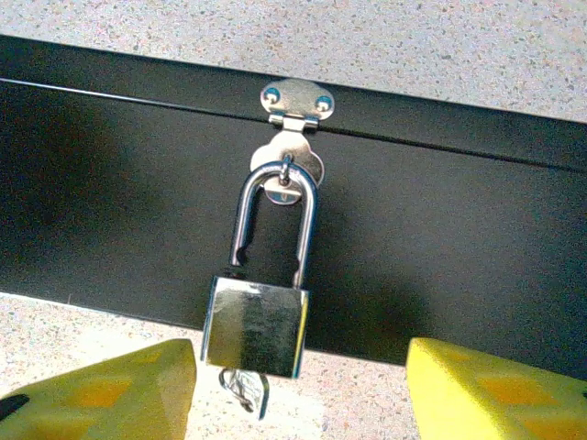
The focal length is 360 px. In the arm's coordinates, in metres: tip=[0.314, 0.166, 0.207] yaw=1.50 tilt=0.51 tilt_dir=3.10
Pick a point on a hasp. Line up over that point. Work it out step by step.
Hasp: at (294, 103)
Going straight down, the gripper lands at: (300, 348)
Error right in the picture ≈ 0.000 m
Error up in the picture ≈ 0.072 m
Picture right, in the arm's axes = (cos(yaw), sin(yaw)) = (cos(1.50), sin(1.50)) = (0.071, 0.997)
Picture up, in the arm's axes = (-sin(yaw), cos(yaw)) = (-0.997, 0.071)
Move = error right × picture right + error up × picture up = 0.000 × (0.071, 0.997) + 0.072 × (-0.997, 0.071) = (-0.072, 0.005) m
Target = tip + move = (0.314, 0.166) + (-0.072, 0.005) = (0.242, 0.171) m
Distance to move = √((-0.072)² + 0.005²) = 0.072 m
Lined up before the move (within 0.02 m)? 0.072 ≥ 0.02, so no
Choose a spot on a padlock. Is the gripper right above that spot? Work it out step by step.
Padlock: at (254, 325)
Going straight down, the gripper lands at: (300, 348)
Error right in the picture ≈ -0.012 m
Error up in the picture ≈ 0.006 m
Picture right, in the arm's axes = (cos(yaw), sin(yaw)) = (cos(1.50), sin(1.50)) = (0.071, 0.997)
Picture up, in the arm's axes = (-sin(yaw), cos(yaw)) = (-0.997, 0.071)
Move = error right × picture right + error up × picture up = -0.012 × (0.071, 0.997) + 0.006 × (-0.997, 0.071) = (-0.007, -0.012) m
Target = tip + move = (0.314, 0.166) + (-0.007, -0.012) = (0.307, 0.154) m
Distance to move = √((-0.007)² + (-0.012)²) = 0.014 m
Lined up (within 0.02 m)? 0.014 < 0.02, so yes
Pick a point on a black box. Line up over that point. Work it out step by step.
Black box: at (110, 192)
Going straight down, the gripper lands at: (300, 348)
Error right in the picture ≈ -0.060 m
Error up in the picture ≈ 0.046 m
Picture right, in the arm's axes = (cos(yaw), sin(yaw)) = (cos(1.50), sin(1.50)) = (0.071, 0.997)
Picture up, in the arm's axes = (-sin(yaw), cos(yaw)) = (-0.997, 0.071)
Move = error right × picture right + error up × picture up = -0.060 × (0.071, 0.997) + 0.046 × (-0.997, 0.071) = (-0.050, -0.057) m
Target = tip + move = (0.314, 0.166) + (-0.050, -0.057) = (0.264, 0.109) m
Distance to move = √((-0.050)² + (-0.057)²) = 0.076 m
Lined up before the move (within 0.02 m)? 0.076 ≥ 0.02, so no
